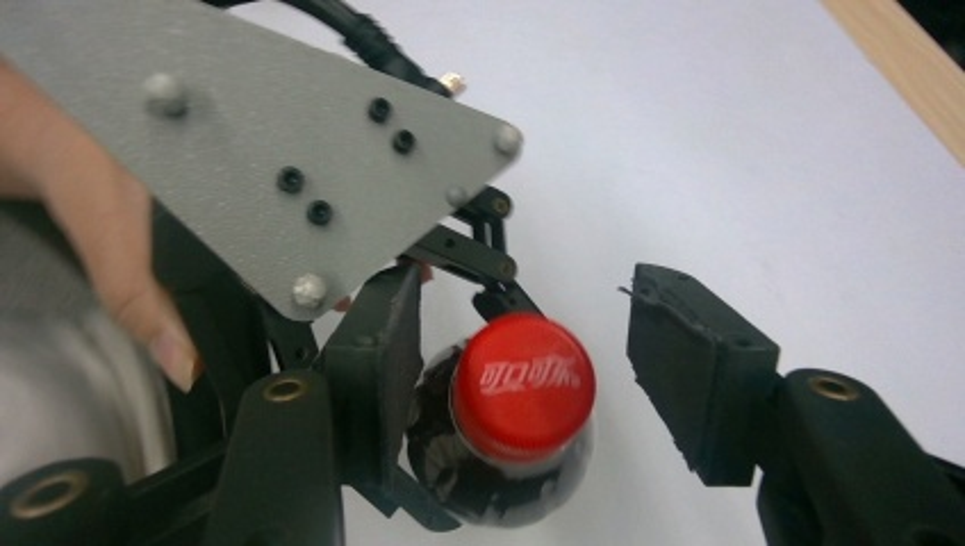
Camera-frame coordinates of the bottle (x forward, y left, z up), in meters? (0.088, -0.004, -0.028)
